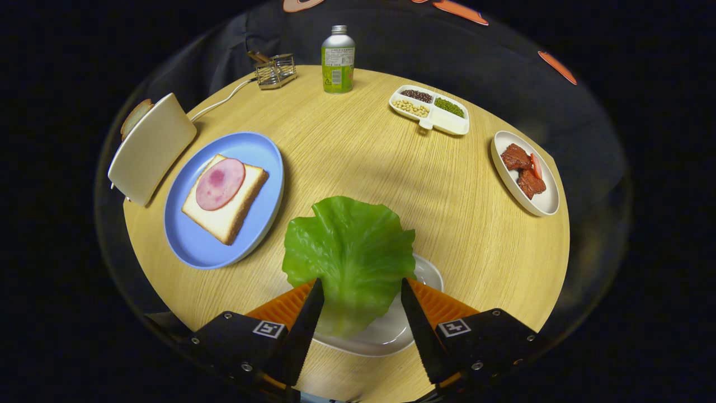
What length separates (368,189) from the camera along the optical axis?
0.727 ft

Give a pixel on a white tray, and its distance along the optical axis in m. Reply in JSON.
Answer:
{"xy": [391, 333], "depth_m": 0.146}

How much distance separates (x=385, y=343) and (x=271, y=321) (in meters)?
0.133

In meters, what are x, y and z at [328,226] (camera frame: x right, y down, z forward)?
(-0.028, 0.016, 0.142)

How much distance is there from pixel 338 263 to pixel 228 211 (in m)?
0.151

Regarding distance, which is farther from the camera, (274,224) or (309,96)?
(309,96)

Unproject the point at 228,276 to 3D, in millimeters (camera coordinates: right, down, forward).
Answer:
(-165, 96, 165)

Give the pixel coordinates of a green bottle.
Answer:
[338,59]

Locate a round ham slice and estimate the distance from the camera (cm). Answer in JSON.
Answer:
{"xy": [220, 183], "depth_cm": 18.3}

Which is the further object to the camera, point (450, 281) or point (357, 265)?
point (450, 281)

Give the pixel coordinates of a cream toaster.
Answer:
(151, 149)

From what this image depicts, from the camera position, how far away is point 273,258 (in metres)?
0.182

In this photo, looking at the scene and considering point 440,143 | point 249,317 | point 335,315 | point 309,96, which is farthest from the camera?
point 309,96

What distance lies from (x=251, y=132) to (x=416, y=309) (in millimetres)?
290

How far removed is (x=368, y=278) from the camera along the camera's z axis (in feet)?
0.436

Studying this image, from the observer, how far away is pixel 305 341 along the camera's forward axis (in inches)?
3.00

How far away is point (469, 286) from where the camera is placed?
0.172 meters

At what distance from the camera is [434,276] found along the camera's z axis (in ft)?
0.542

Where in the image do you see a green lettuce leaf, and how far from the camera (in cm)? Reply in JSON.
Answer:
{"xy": [350, 252], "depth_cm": 13.7}

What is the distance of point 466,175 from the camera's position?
23.5cm

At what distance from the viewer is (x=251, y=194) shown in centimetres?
19.0

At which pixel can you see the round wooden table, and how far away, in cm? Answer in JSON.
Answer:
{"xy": [347, 145], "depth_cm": 25.0}

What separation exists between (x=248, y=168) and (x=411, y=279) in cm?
23.0
